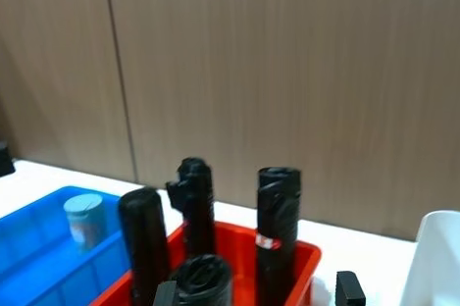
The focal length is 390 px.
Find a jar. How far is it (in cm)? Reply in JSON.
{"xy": [84, 218], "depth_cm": 49.8}
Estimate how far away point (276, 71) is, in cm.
55.1
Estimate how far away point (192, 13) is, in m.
0.57
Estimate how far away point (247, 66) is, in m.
0.57
